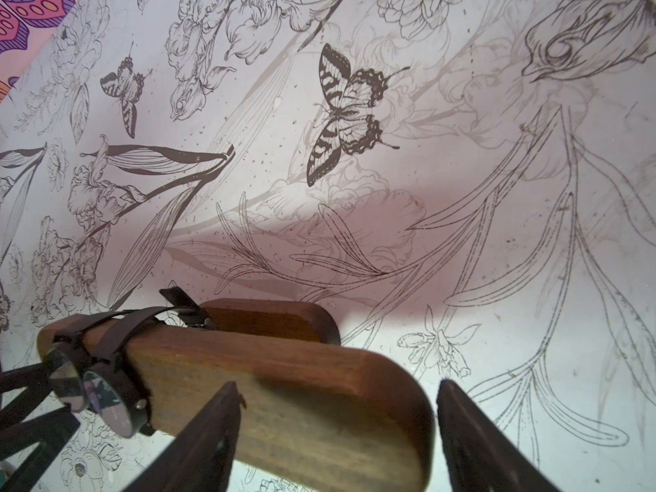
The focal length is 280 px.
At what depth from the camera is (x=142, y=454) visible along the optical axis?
0.941 feet

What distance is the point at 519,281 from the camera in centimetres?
14.0

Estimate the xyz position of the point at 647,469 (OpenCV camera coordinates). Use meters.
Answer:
(0.142, 0.092, 0.119)

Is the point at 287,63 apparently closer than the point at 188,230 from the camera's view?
Yes

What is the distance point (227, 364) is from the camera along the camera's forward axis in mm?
112

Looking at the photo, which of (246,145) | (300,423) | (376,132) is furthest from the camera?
(246,145)

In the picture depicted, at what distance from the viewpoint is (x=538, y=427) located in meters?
0.137

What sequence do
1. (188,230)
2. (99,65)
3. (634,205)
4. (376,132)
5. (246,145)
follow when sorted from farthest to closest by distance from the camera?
(99,65) > (188,230) > (246,145) > (376,132) > (634,205)

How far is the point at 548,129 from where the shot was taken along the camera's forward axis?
0.134 metres

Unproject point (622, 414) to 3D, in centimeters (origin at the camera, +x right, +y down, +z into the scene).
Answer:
(13.5, 7.2, 12.2)

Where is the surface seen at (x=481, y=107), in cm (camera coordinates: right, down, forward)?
(8.5, -7.1, 14.8)

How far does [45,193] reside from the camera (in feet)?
1.272

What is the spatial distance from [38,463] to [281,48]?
0.893 ft

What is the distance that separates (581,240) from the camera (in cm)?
12.9

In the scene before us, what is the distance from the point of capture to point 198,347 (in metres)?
0.125

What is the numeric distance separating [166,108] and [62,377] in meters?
0.221

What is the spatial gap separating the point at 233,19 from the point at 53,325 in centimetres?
24.8

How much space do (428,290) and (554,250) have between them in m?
0.064

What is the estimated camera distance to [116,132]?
311 millimetres

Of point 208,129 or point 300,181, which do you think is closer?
point 300,181

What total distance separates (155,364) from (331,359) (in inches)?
3.61

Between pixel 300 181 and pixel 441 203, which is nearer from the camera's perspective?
pixel 441 203

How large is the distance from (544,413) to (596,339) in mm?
42
